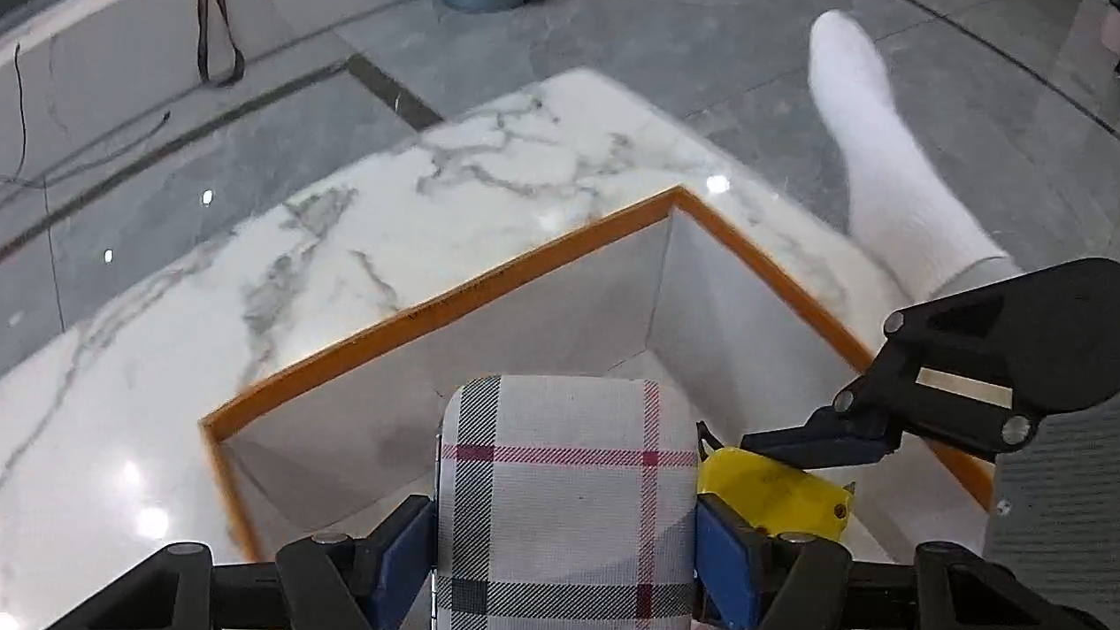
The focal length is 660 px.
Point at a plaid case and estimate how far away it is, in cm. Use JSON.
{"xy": [566, 524], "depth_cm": 13.8}
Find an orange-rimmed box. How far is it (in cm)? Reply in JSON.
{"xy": [752, 258], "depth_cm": 25.3}
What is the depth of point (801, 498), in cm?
19.1
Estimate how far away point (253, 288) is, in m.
0.384
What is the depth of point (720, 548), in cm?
12.3
